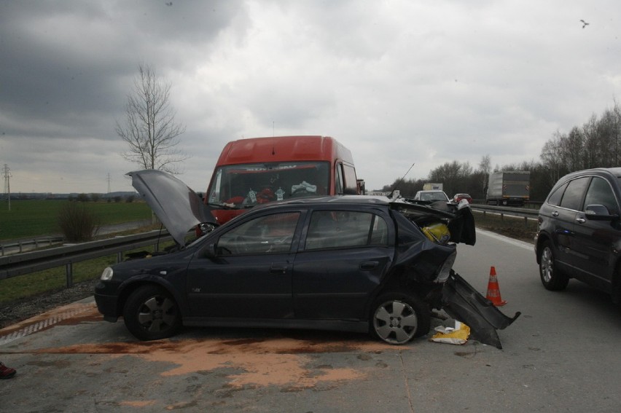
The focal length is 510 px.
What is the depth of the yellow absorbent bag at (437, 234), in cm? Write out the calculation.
Edges: (422, 232), (449, 232)
Physical size ≈ 30.6 cm
Size in pixels = 449 − 422 = 27 px
Depth = focal length × physical size / size in pixels = 510 × 30.6 / 27 = 578.0 cm
